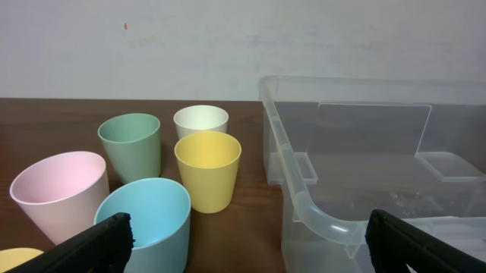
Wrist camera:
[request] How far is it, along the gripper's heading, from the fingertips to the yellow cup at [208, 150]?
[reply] The remaining forward travel before the fingers are even with the yellow cup at [208, 150] is 21.7 cm.
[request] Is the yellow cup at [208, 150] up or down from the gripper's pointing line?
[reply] In the end effector's frame, pointing straight at the yellow cup at [208, 150] requires the gripper to move down.
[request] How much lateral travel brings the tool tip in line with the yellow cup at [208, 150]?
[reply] Measured sideways from the fingers, the position of the yellow cup at [208, 150] is 4.8 cm left.
